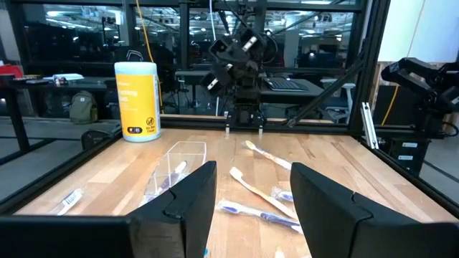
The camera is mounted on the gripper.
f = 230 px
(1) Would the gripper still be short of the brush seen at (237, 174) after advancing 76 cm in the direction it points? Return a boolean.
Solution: false
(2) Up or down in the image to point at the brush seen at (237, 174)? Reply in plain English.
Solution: In the camera picture, the vertical way to aim at the brush seen at (237, 174) is down.
